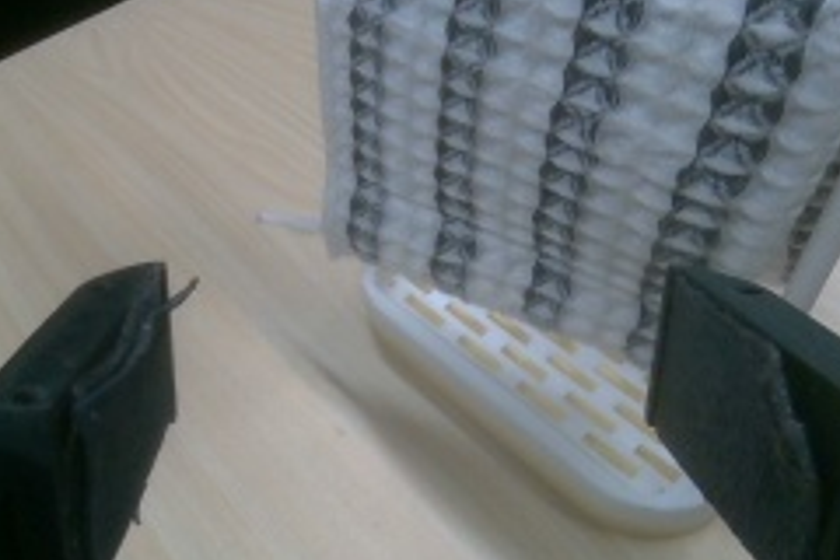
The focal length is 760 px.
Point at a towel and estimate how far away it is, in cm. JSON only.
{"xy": [603, 43], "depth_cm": 16.8}
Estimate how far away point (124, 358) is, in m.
0.077
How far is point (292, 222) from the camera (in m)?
0.378
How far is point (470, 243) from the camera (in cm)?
24.7
